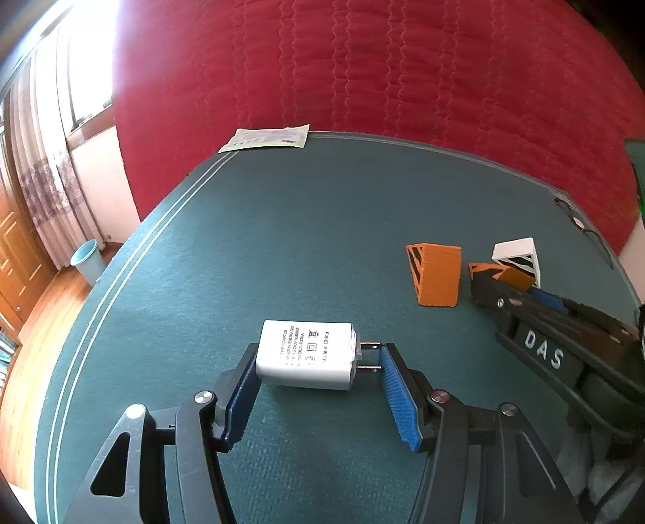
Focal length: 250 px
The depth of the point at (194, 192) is 25.5 cm.
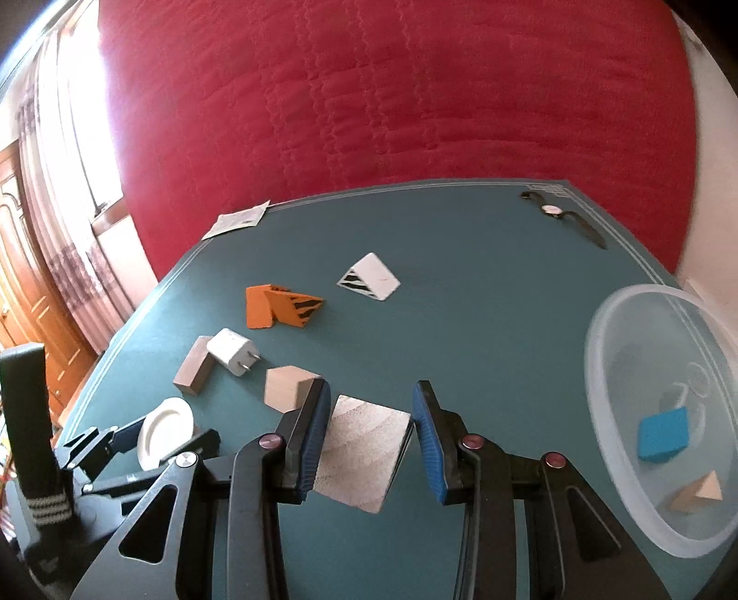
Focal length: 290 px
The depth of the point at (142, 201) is 62.3 cm.
